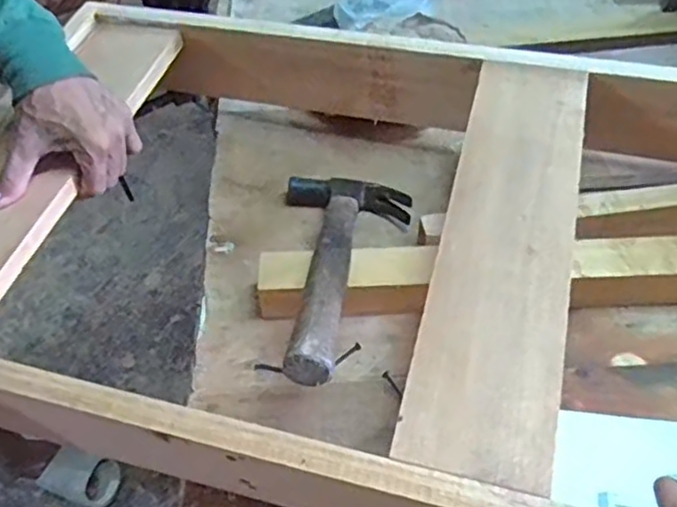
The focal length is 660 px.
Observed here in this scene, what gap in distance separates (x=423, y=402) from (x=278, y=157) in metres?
0.41

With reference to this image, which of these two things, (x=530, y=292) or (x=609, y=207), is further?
(x=609, y=207)

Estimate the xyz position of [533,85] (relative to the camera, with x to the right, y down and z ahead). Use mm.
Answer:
(185, -160, 627)

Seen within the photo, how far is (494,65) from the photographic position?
2.153 feet

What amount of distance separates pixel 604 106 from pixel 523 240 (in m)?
0.22

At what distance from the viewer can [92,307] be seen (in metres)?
1.61

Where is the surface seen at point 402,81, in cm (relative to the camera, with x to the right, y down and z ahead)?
(6.9, -18.5, 71.0)

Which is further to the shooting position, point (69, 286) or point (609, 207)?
point (69, 286)

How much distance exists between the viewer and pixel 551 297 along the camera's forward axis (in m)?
0.48

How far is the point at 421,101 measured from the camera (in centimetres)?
72.2

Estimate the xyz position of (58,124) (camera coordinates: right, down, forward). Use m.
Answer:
(-0.241, -0.111, 0.569)

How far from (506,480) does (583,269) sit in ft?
0.87

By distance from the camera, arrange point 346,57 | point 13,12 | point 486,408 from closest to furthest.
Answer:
point 486,408
point 13,12
point 346,57

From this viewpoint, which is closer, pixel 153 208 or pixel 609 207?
pixel 609 207

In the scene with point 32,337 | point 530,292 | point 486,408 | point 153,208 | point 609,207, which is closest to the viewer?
point 486,408

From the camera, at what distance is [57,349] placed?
5.036 feet

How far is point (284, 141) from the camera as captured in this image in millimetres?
793

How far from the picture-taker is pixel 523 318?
47.5 centimetres

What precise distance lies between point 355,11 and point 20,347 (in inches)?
45.67

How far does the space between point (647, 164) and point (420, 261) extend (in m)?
0.30

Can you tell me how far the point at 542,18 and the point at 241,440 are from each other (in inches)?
31.21

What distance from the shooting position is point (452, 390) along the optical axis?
0.44 m

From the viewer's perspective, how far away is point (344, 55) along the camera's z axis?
0.71 meters
